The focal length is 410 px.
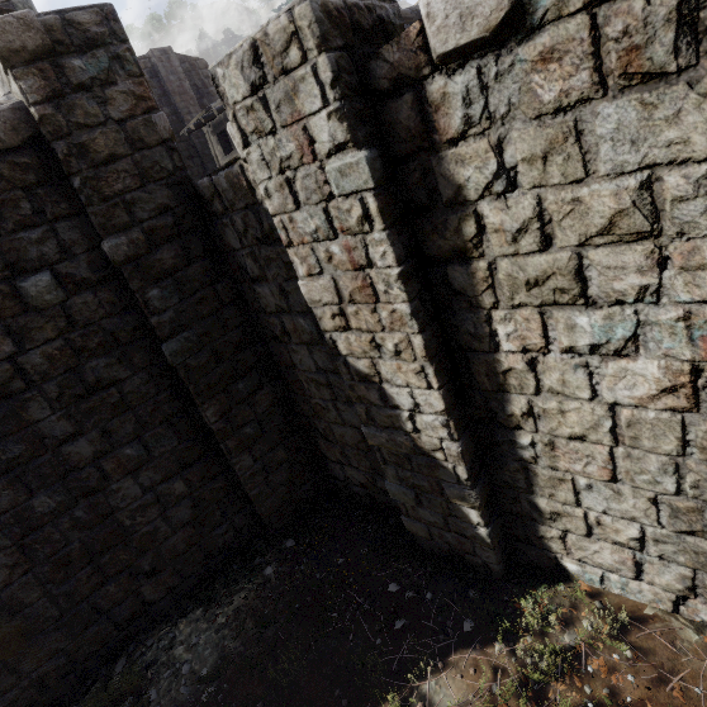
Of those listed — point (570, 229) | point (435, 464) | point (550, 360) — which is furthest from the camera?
point (435, 464)

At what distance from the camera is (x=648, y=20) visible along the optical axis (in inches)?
84.8

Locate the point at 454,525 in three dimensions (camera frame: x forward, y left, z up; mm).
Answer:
(5159, -1268, -2144)

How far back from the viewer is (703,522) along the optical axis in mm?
3629

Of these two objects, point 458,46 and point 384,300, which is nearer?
point 458,46

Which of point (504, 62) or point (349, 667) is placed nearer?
point (504, 62)

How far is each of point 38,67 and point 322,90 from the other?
3450mm

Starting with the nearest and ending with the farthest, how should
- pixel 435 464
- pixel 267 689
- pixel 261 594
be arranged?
pixel 435 464
pixel 267 689
pixel 261 594

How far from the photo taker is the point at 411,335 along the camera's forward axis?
383cm

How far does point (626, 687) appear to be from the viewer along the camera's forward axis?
4024 millimetres

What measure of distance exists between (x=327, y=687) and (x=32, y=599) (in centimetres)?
391

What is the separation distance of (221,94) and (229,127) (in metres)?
0.59

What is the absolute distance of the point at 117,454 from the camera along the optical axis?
560 centimetres

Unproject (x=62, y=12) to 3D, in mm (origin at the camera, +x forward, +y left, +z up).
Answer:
(4190, 3089, 3637)

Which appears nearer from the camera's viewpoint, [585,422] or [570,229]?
[570,229]

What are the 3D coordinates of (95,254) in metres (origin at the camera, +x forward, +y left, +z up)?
(5.01, 3.22, 1.25)

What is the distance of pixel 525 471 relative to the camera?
452cm

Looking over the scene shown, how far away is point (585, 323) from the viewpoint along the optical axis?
3247mm

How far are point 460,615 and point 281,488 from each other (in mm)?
3292

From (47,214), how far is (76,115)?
3.81ft

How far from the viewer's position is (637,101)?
236cm

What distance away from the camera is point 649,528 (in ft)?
13.1

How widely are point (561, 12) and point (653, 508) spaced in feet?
13.4
